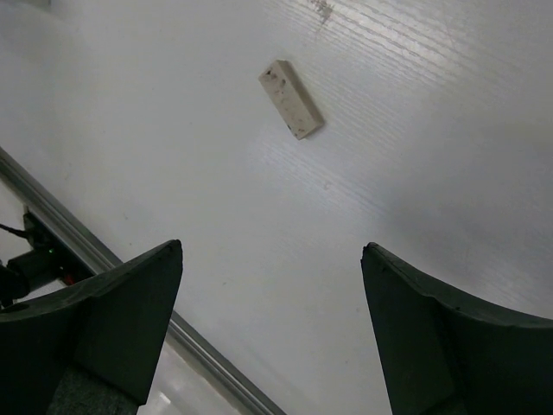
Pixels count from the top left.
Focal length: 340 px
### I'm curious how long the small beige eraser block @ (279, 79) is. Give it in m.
Around 0.054 m long.

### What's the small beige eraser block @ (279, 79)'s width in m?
Roughly 0.024 m.

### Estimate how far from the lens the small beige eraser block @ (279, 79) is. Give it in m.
Close to 0.235 m.

